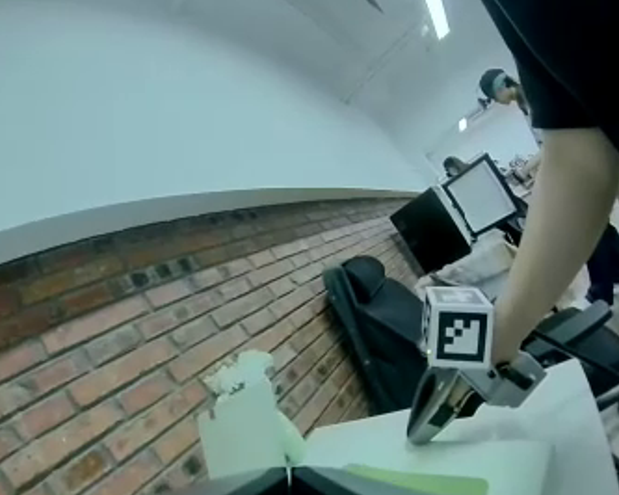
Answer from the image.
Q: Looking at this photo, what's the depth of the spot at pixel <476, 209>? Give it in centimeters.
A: 183.5 cm.
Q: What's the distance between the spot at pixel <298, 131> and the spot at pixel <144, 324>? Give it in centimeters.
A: 125.6 cm.
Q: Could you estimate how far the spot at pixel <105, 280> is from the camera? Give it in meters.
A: 0.527 m.
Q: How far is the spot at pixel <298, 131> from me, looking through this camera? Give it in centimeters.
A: 148.2 cm.
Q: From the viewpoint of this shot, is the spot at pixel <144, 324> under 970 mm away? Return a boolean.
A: True
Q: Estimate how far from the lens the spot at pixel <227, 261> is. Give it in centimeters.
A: 81.4 cm.
